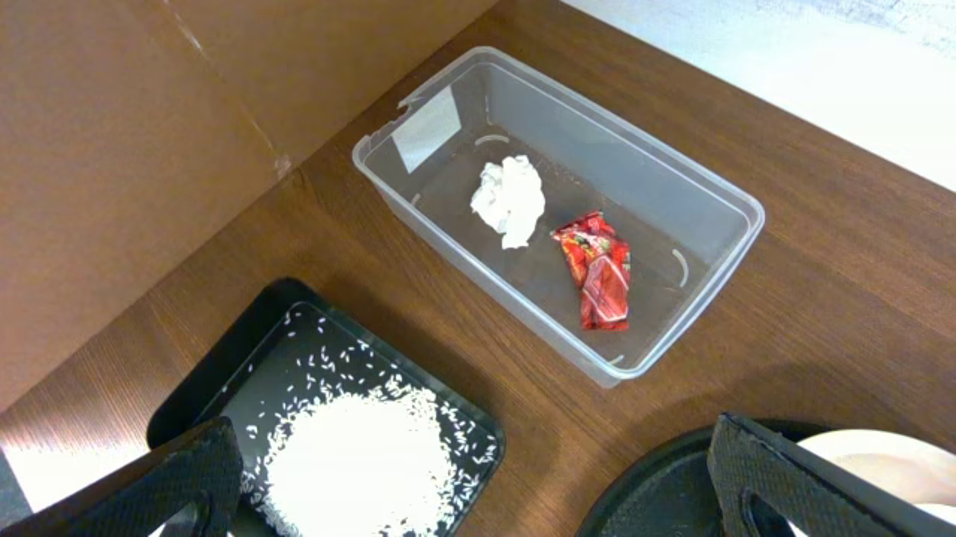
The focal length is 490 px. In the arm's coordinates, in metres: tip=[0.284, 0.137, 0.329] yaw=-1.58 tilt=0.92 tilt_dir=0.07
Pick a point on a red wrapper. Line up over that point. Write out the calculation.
Red wrapper: pixel (593, 269)
Where the gripper would land: (521, 494)
Offset right in the picture ≈ 0.071 m
Offset up in the picture ≈ 0.185 m
Picture right, in the arm's axes = (cos(yaw), sin(yaw)) = (cos(-1.58), sin(-1.58)) = (-0.009, -1.000)
Picture up, in the arm's axes = (-sin(yaw), cos(yaw)) = (1.000, -0.009)
Move = offset right * picture right + offset up * picture up = 0.071 * (-0.009, -1.000) + 0.185 * (1.000, -0.009) = (0.184, -0.073) m
New position = tip + move = (0.284, 0.137) + (0.184, -0.073) = (0.468, 0.064) m
Distance to move = sqrt(0.184^2 + (-0.073)^2) = 0.198 m
Lined up already (within 0.02 m)? 0.198 >= 0.02, so no
